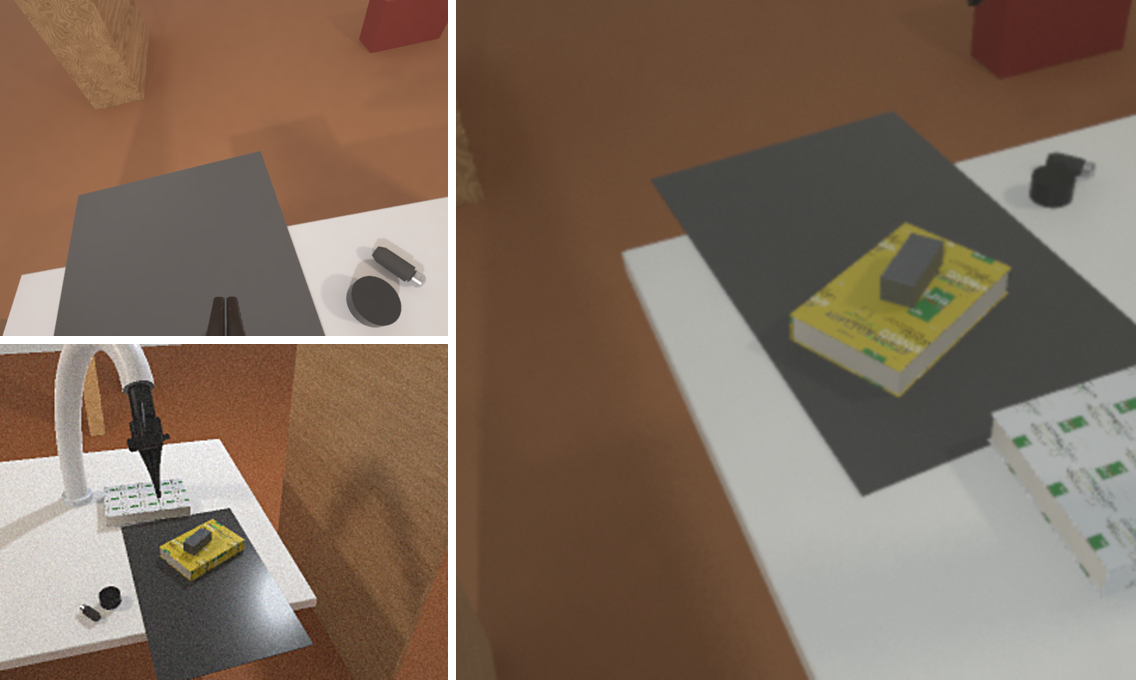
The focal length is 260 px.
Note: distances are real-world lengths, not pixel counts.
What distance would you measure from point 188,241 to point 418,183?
101.3 centimetres

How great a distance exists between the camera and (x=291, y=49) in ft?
5.310

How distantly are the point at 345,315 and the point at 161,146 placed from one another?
1.154 metres

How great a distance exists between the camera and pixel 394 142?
1.118 metres

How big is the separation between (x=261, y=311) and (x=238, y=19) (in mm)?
2061

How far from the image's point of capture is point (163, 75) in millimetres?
1676

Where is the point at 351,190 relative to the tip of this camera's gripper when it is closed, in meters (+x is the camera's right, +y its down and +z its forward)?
(0.498, 0.040, 0.932)

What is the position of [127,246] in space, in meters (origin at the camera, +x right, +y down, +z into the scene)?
(-0.141, 0.115, 0.380)

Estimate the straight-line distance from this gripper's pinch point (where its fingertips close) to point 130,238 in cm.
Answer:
33.0

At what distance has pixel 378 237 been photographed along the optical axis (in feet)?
1.099

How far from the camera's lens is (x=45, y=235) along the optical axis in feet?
3.700

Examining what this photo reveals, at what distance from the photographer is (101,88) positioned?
1.464m

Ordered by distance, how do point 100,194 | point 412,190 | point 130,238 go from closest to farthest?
1. point 130,238
2. point 100,194
3. point 412,190

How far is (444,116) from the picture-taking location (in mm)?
1154

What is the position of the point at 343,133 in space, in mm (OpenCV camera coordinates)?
(543, -158, 1188)

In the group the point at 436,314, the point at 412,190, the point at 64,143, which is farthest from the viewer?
the point at 64,143

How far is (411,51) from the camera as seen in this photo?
1434 mm

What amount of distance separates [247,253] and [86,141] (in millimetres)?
1360

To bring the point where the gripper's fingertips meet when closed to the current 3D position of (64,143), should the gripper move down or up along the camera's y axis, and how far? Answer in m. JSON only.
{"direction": "up", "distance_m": 0.187}

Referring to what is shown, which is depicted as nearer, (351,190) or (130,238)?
(130,238)

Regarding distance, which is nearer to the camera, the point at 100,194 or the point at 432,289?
the point at 432,289

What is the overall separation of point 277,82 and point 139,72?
0.823m

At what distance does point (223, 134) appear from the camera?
51.14 inches

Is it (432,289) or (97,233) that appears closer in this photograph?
(432,289)

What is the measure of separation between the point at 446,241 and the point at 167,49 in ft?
6.278

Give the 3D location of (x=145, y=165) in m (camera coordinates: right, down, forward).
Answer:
(-0.378, -0.012, 1.263)

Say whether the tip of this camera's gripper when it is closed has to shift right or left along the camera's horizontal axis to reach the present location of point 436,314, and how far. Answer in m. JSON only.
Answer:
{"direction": "right", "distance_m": 0.229}
